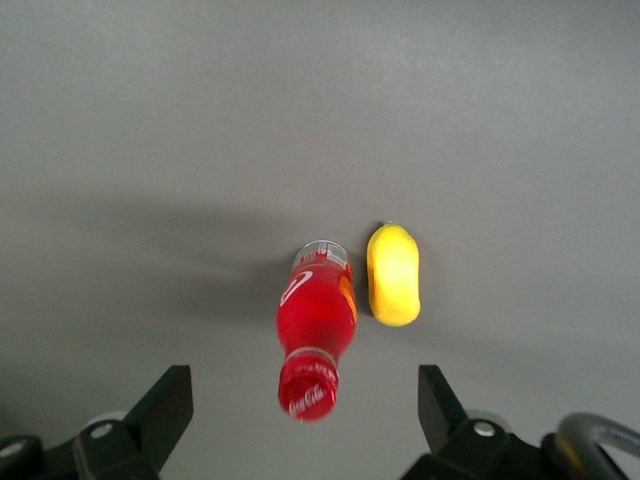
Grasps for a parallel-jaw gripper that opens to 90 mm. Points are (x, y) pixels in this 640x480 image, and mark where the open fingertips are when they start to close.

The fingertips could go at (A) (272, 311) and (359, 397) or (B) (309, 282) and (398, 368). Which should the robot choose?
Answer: A

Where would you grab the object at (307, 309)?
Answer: [[263, 344], [360, 352]]

